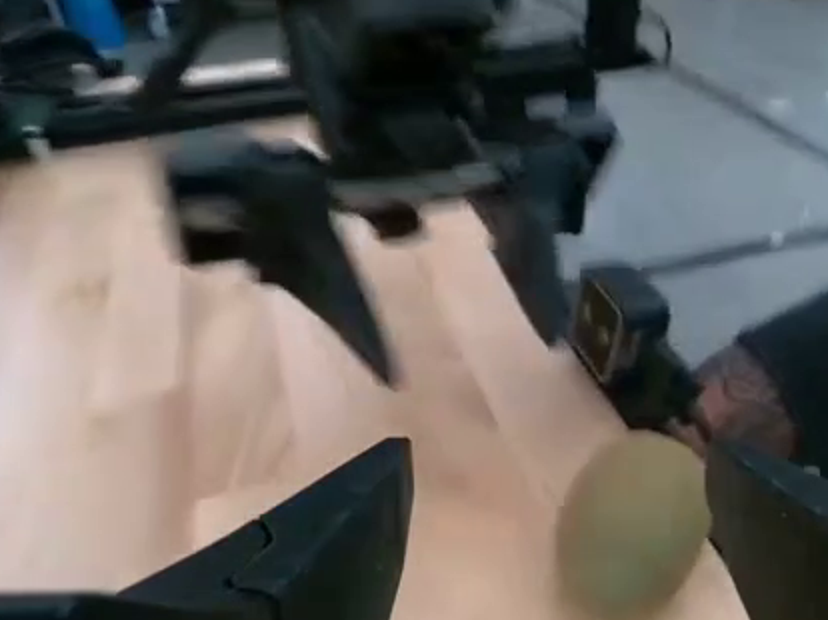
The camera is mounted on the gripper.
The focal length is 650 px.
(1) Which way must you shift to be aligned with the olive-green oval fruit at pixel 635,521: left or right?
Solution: right
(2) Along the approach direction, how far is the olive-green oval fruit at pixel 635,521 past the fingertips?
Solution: 9.8 centimeters
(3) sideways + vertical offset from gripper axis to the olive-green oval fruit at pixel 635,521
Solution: 3.5 centimeters to the right; 7.5 centimeters down
